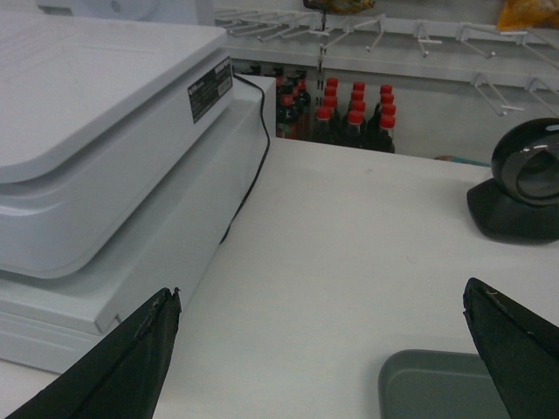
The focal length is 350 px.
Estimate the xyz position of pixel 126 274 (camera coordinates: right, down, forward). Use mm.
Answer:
(-102, 38, 224)

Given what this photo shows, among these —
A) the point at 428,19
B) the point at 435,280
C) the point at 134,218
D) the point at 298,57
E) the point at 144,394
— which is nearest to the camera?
the point at 144,394

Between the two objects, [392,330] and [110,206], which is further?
[392,330]

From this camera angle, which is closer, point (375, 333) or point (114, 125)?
point (114, 125)

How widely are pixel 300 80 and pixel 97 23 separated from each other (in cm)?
68.9

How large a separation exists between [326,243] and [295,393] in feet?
0.582

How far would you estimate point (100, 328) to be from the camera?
208 mm

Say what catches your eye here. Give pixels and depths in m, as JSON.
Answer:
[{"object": "silver tray", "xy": [433, 388], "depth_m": 0.275}]

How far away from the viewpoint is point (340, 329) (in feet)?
1.057

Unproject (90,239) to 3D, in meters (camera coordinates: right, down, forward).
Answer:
(-0.114, 0.014, 0.205)

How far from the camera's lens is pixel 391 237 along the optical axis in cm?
42.3

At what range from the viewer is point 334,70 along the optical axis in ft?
3.239

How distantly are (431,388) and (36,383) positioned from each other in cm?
30.9

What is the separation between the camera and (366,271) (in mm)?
380

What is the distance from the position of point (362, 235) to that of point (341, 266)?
0.198 ft

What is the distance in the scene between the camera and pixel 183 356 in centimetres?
29.8

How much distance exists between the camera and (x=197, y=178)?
1.015ft

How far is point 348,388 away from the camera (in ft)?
0.917
